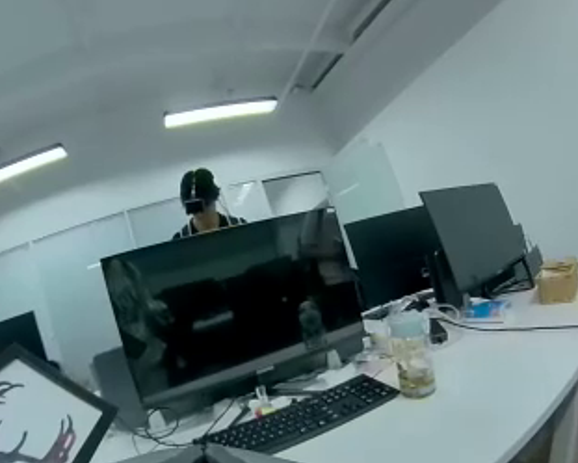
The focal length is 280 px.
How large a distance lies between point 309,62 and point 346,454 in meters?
4.358

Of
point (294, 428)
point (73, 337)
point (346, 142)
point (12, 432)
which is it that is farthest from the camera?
point (346, 142)

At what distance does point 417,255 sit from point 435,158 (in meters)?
2.052

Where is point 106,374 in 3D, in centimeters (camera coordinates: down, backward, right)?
(35.6, -55.2, -45.9)

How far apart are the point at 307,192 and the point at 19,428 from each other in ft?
13.073

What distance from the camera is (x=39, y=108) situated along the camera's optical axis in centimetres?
232.1

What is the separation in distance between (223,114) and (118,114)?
1.431m

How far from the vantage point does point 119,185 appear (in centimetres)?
304.9

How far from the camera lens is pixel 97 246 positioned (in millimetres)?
2751

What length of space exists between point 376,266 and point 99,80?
3175 mm

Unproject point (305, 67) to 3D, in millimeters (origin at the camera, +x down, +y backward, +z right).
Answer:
(-2245, -3932, 314)

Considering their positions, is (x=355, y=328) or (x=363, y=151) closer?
(x=355, y=328)

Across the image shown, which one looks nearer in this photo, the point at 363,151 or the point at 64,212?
the point at 64,212

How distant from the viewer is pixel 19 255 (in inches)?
92.52

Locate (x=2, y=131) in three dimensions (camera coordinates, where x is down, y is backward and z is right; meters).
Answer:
(-1.410, -2.180, -3.006)

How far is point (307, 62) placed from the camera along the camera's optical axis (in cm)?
382.2

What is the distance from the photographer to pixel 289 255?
69.8 cm

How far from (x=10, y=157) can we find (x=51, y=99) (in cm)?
109.8

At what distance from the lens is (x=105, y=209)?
9.535 ft

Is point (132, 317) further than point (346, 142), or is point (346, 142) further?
point (346, 142)

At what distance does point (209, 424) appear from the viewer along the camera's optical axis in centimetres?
53.1

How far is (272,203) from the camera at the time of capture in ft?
12.431

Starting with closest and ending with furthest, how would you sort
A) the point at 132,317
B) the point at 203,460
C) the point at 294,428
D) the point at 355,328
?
the point at 203,460, the point at 294,428, the point at 132,317, the point at 355,328
